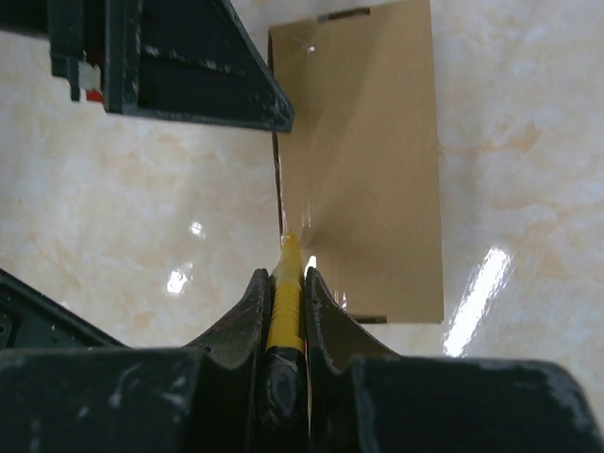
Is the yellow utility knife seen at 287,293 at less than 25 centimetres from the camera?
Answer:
Yes
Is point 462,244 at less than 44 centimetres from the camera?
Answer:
Yes
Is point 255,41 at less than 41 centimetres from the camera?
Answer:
Yes
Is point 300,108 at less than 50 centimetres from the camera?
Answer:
Yes
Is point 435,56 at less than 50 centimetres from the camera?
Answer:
Yes
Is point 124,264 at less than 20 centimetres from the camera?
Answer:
No
